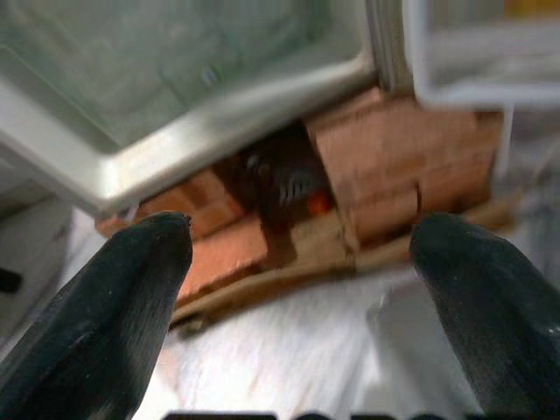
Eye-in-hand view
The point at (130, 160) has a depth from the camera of fifty-two centimetres.
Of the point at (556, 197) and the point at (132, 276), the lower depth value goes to the point at (132, 276).
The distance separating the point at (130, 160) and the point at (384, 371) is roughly forty-six centimetres.
